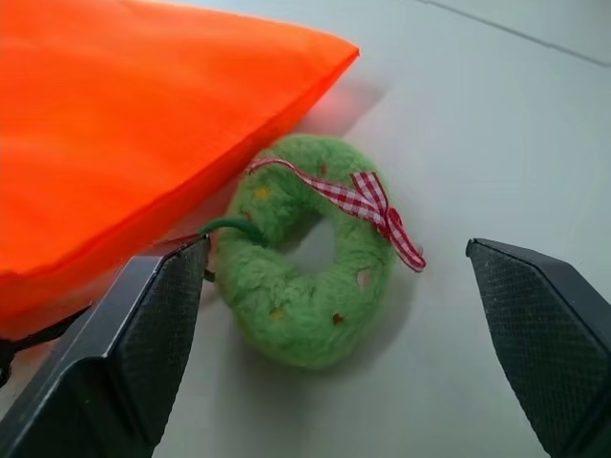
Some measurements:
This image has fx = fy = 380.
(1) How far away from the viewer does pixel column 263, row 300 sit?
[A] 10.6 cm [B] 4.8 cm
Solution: A
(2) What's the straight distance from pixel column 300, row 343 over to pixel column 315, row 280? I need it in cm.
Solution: 1.9 cm
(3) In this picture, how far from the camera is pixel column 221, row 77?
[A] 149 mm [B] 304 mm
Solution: A
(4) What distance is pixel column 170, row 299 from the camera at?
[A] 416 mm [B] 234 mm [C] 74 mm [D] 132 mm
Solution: C
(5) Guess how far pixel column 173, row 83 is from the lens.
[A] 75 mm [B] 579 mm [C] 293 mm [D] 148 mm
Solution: D
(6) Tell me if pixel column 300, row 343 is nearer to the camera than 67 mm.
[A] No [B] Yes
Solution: A
